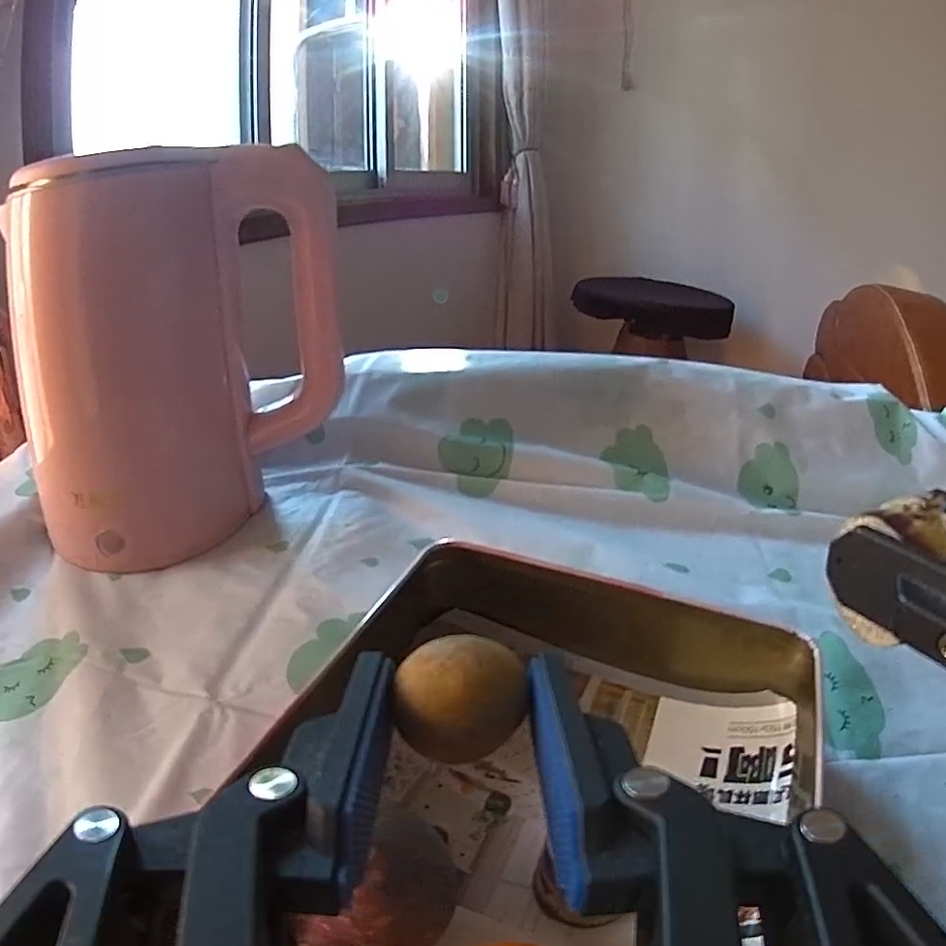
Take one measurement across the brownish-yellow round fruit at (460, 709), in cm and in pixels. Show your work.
Real size ≈ 2.5 cm
Opposite edges: (460, 634), (460, 763)
Size in the image = 763 − 634 = 129 px
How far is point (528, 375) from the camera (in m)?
0.371
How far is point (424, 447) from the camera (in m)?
0.352
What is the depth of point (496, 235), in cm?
209.1
